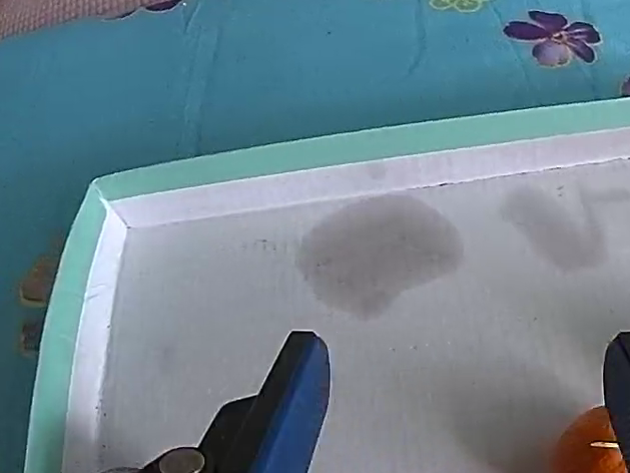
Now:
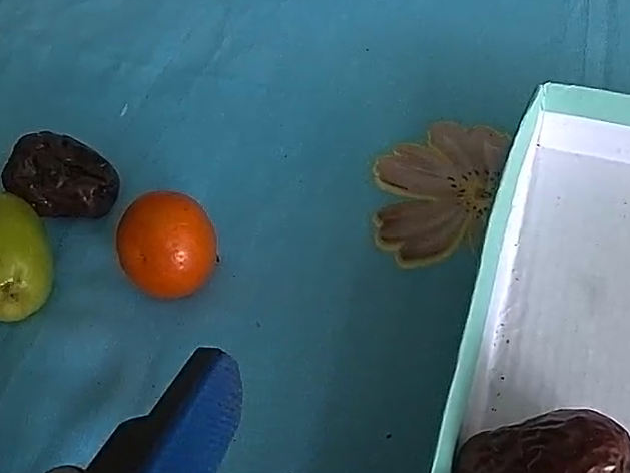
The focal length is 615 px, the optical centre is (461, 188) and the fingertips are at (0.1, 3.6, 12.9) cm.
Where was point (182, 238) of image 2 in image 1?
out of view
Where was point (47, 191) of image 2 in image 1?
out of view
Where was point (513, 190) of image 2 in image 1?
[80, 285]
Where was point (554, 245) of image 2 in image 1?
[136, 318]
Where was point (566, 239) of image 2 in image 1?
[146, 309]
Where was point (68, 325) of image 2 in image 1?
out of view
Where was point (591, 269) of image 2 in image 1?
[166, 332]
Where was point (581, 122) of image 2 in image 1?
[142, 199]
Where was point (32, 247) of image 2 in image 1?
out of view
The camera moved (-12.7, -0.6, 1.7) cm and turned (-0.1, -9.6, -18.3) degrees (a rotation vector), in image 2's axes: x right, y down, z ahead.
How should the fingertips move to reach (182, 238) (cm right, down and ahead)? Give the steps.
In image 1: out of view, so can't triangulate
Depth by eye ~ 17.9 cm
Right of the camera ~ -8.8 cm
Down from the camera ~ 1.6 cm
From the fingertips = (right, down, depth) - fingertips = (-8.8, 1.6, 17.9) - (0.1, 3.6, 12.9) = (-8.9, -2.0, 5.0) cm
Would closing now pinch that exact spot? no
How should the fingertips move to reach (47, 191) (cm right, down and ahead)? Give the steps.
In image 1: out of view, so can't triangulate
Depth by eye ~ 19.5 cm
Right of the camera ~ -15.7 cm
Down from the camera ~ 0.1 cm
From the fingertips = (right, down, depth) - fingertips = (-15.7, 0.1, 19.5) - (0.1, 3.6, 12.9) = (-15.8, -3.5, 6.6) cm
Would closing now pinch that exact spot? no
